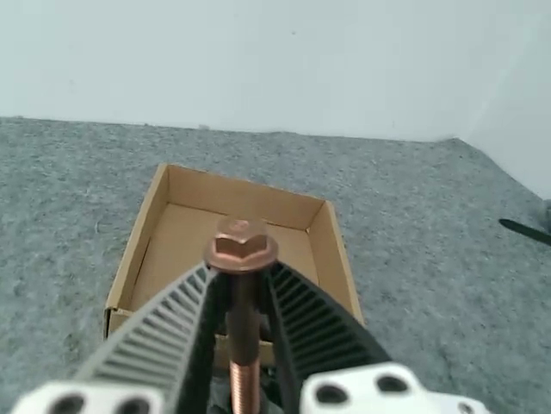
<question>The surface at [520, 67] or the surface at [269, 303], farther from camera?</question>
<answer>surface at [520, 67]</answer>
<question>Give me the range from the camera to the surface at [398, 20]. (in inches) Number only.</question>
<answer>23.1</answer>
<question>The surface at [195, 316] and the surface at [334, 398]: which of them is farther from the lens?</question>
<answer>surface at [195, 316]</answer>
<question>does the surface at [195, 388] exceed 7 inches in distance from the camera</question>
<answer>no</answer>
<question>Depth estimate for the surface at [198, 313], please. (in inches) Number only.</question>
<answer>3.8</answer>
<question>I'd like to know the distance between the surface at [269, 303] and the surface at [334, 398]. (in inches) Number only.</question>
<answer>1.7</answer>
